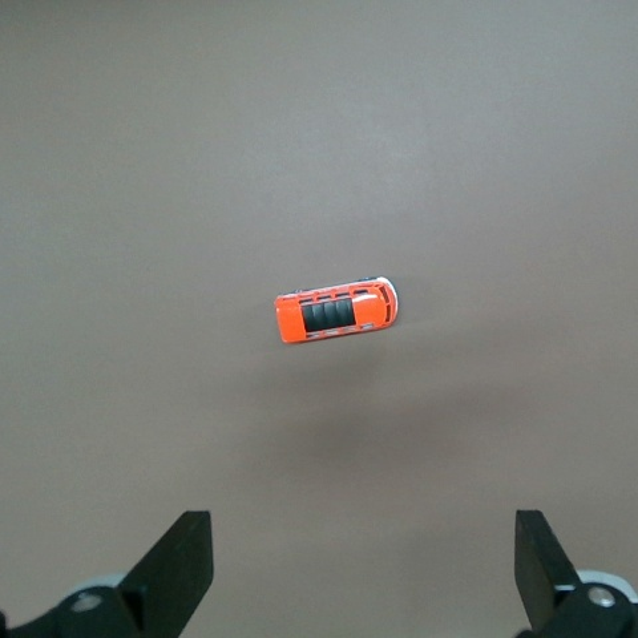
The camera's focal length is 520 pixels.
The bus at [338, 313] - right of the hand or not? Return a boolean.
False

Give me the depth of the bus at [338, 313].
0.503 m

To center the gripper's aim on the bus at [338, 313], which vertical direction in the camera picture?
Up

